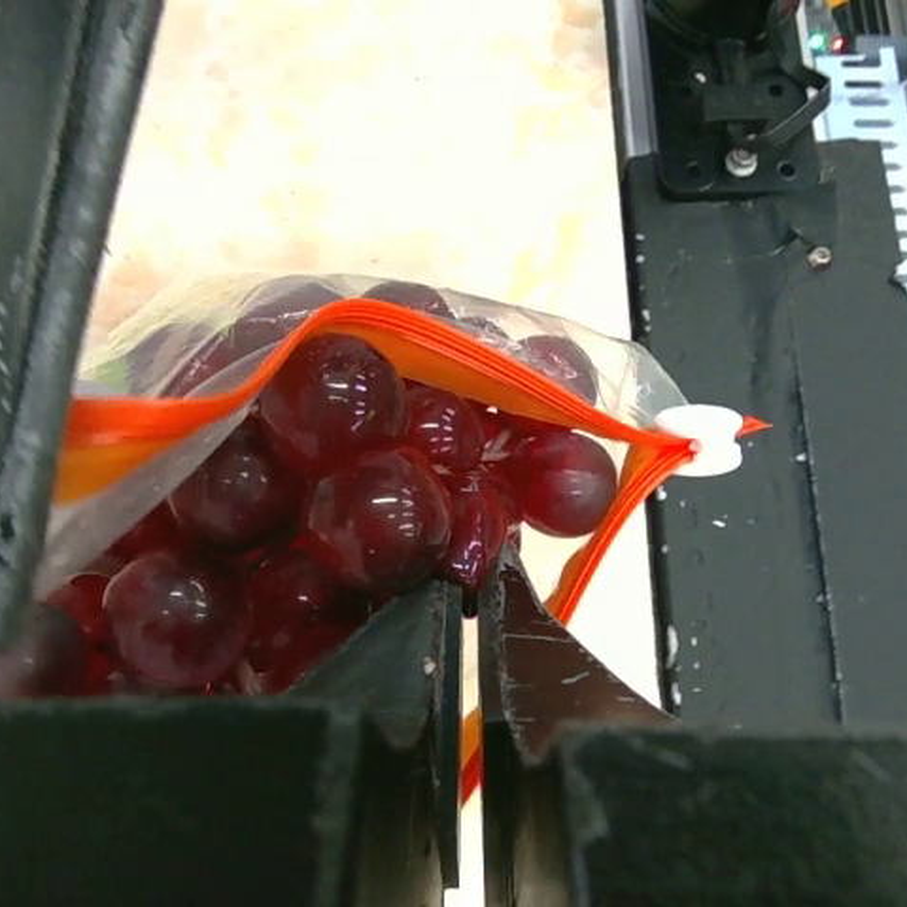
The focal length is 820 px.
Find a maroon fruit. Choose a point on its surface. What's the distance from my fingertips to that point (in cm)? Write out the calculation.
Where the fingertips would meet: pixel (468, 560), depth: about 14.9 cm
Maroon fruit: pixel (174, 603), depth: about 11.5 cm
Forward = object depth - fingertip depth = 11.5 - 14.9 = -3.4 cm
Right of the fingertips: about -4.2 cm
Down from the fingertips: about 0.2 cm
Distance = sqrt(forward^2 + right^2 + down^2) = sqrt((-3.4)^2 + (-4.2)^2 + 0.2^2) = 5.4 cm
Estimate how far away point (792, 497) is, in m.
0.323
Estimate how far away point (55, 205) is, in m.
0.068
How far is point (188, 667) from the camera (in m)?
0.115
